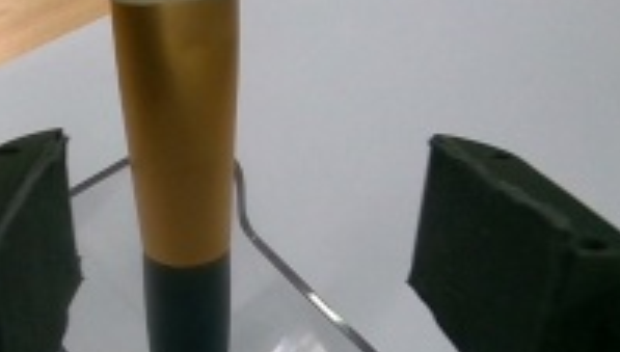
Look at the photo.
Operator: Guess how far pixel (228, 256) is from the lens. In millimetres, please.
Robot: about 126 millimetres
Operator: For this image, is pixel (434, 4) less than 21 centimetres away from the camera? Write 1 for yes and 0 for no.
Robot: 0
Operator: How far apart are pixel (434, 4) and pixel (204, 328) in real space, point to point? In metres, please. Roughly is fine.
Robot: about 0.26 metres
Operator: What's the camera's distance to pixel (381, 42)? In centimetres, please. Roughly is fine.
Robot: about 32 centimetres
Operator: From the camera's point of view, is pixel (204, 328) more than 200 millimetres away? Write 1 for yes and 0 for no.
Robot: 0
